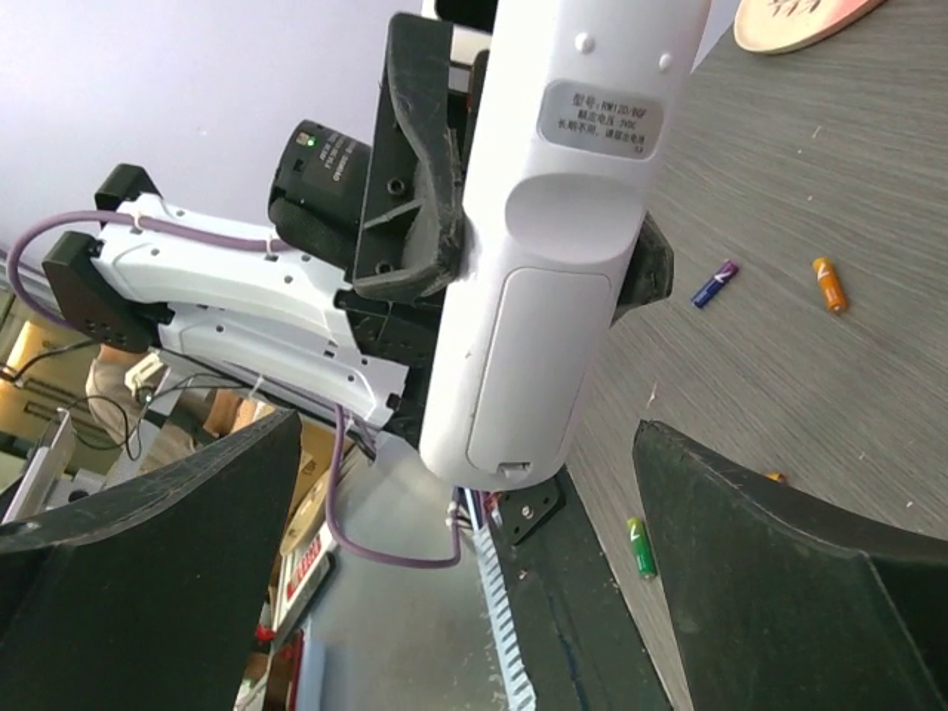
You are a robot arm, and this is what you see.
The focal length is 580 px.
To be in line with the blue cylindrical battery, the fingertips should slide 19.8 cm right.
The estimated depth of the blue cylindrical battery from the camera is 44.8 cm.
